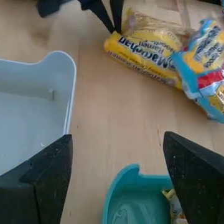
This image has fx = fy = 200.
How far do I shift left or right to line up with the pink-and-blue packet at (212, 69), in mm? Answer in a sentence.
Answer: With respect to the gripper tips, the lateral displacement of the pink-and-blue packet at (212, 69) is 130 millimeters to the right.
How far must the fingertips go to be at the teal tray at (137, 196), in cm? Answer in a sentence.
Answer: The teal tray at (137, 196) sits 12.4 centimeters from the gripper's fingertips.
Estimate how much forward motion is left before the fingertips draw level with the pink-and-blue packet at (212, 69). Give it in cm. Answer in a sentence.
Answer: The pink-and-blue packet at (212, 69) lies ahead of the gripper tips, along the gripper axis, by 15.4 centimeters.
